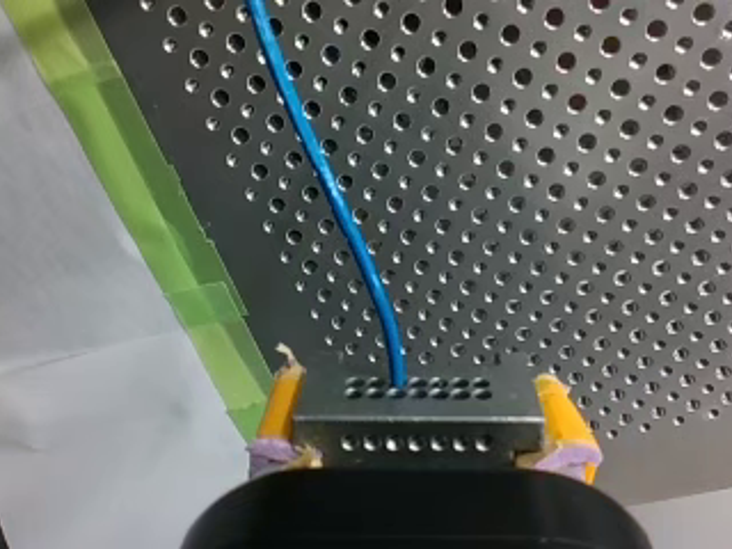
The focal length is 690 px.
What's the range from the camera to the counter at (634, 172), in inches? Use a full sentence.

The range from the camera to the counter at (634, 172) is 13in.

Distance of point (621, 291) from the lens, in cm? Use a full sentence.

Point (621, 291) lies at roughly 37cm from the camera.

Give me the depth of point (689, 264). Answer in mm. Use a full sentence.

Measured from the camera, point (689, 264) is 353mm away.

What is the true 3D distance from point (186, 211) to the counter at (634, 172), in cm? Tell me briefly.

Straight-line distance, point (186, 211) to the counter at (634, 172): 23cm.

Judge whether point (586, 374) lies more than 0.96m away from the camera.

no

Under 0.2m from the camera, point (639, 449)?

no

